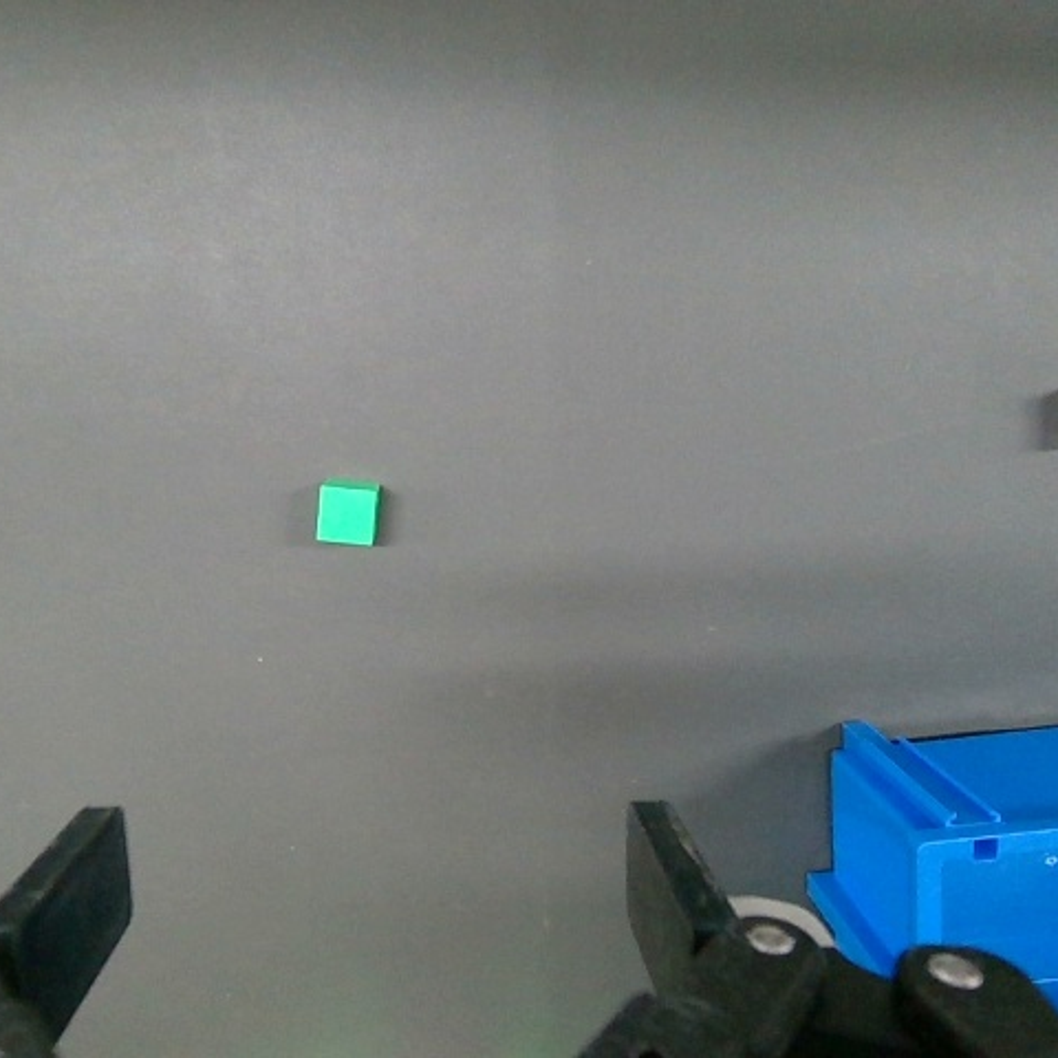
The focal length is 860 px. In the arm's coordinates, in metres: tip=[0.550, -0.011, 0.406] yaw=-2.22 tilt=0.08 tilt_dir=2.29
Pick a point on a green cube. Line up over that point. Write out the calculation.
Green cube: at (347, 519)
Going straight down, the gripper lands at: (428, 529)
Offset right in the image ≈ -0.049 m
Offset up in the image ≈ 0.014 m
Image right, in the arm's axes = (cos(yaw), sin(yaw)) = (cos(-2.22), sin(-2.22)) = (-0.605, -0.797)
Image up, in the arm's axes = (-sin(yaw), cos(yaw)) = (0.797, -0.605)
Move = offset right · image right + offset up · image up = -0.049 · (-0.605, -0.797) + 0.014 · (0.797, -0.605) = (0.041, 0.031) m
Goal = tip + move = (0.550, -0.011) + (0.041, 0.031) = (0.591, 0.020) m
Distance to move = √(0.041² + 0.031²) = 0.051 m
Lined up to begin with (within 0.02 m)? 0.051 ≥ 0.02, so no
